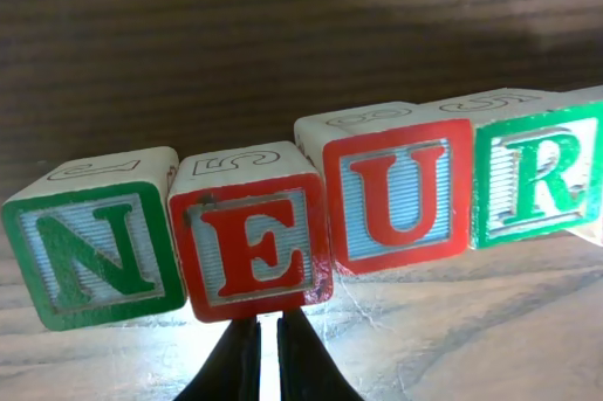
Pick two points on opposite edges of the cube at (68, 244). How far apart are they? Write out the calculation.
Physical span ≈ 2.9 cm
Edges: (14, 254), (168, 228)
Span in pixels = √((168 − 14)² + (254 − 228)²) = 156 px
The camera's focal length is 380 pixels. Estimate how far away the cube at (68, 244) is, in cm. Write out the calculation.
Depth = focal length × physical span ÷ span in pixels = 380 × 2.9 ÷ 156 = 7.1 cm
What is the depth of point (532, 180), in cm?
7.8
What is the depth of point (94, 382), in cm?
11.8
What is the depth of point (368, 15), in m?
0.09
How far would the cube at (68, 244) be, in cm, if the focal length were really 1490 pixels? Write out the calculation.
Depth = focal length × physical span ÷ span in pixels = 1490 × 2.9 ÷ 156 = 27.7 cm
